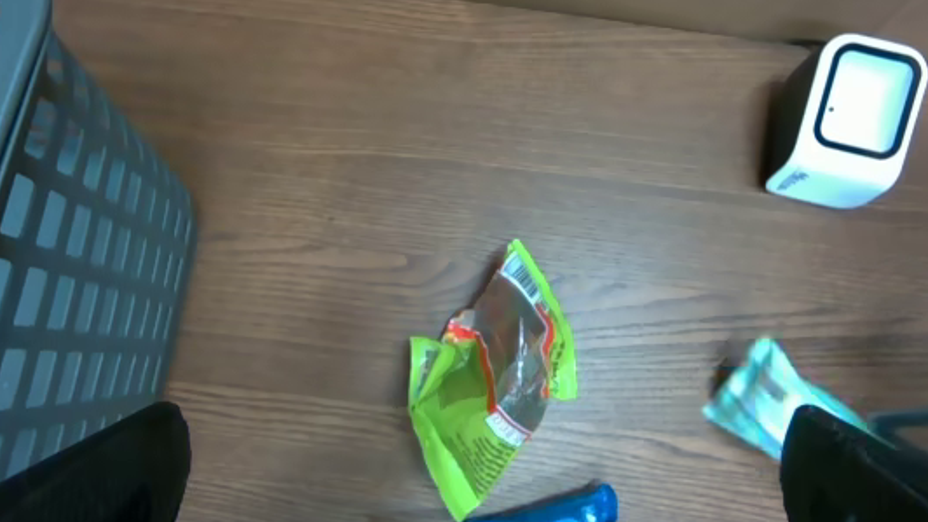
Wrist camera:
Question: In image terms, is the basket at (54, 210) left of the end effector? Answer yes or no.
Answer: Yes

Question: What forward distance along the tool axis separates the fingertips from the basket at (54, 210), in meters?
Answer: About 0.175m

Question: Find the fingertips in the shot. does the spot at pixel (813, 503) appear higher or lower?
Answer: Lower

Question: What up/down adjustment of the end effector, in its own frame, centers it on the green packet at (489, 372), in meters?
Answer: 0.195m down

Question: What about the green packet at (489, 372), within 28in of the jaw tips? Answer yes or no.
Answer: Yes

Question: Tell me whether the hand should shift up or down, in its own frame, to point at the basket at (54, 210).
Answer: Down

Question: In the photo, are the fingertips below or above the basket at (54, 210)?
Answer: Below

